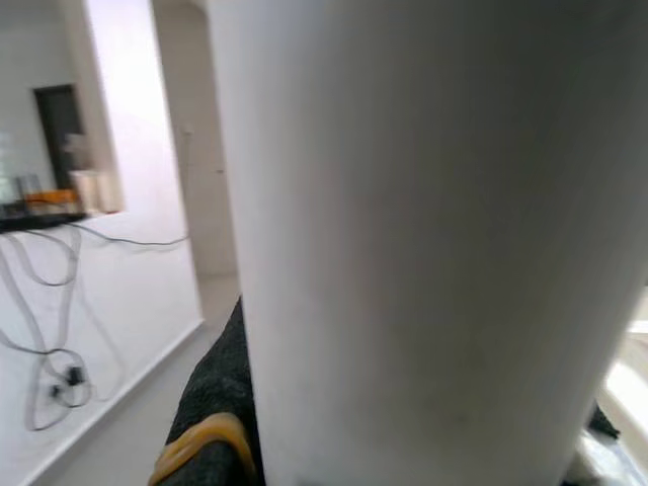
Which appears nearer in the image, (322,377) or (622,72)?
(622,72)

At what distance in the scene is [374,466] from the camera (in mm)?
64

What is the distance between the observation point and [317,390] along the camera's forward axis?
0.066 metres

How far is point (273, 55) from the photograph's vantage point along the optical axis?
5.2 centimetres

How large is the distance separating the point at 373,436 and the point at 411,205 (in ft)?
0.119

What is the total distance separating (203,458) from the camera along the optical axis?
0.205ft

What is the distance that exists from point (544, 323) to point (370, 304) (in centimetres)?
2.3

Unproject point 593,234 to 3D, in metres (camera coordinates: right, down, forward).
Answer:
(0.033, 0.000, 0.050)

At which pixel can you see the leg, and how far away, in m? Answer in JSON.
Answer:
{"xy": [424, 233], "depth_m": 0.052}

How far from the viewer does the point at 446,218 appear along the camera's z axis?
1.99 inches

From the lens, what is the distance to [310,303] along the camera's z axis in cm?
6.3

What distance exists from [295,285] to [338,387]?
0.058ft

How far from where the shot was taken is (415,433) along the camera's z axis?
60 millimetres

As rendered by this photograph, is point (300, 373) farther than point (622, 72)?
Yes

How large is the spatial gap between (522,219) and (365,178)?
1.9cm

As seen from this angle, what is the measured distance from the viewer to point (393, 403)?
0.198ft

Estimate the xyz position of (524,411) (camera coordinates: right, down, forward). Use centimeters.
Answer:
(2.9, 2.5, 5.9)
